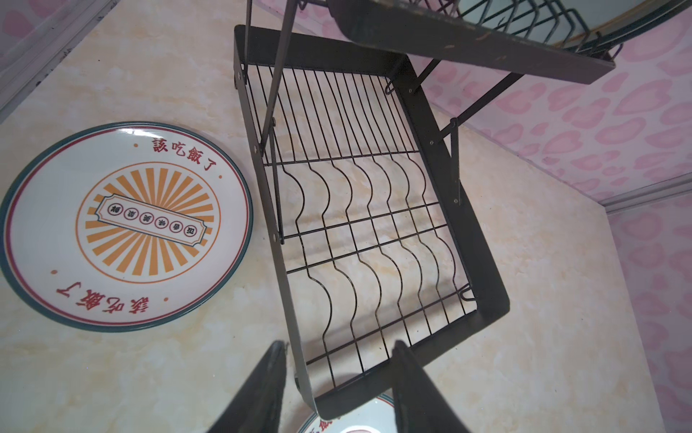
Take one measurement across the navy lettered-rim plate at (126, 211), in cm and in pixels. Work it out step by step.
Physical span: about 19.8 cm
Edge pixels: (126, 122), (126, 331)
Span in pixels = 331 - 122 = 209 px
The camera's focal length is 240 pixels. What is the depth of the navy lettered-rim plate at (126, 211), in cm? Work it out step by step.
Depth = focal length * physical span / span in pixels = 240 * 19.8 / 209 = 22.7 cm
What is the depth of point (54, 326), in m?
0.208
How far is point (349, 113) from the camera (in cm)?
39.7
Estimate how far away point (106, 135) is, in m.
0.250
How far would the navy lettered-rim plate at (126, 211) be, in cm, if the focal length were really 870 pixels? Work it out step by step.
Depth = focal length * physical span / span in pixels = 870 * 19.8 / 209 = 82.4 cm
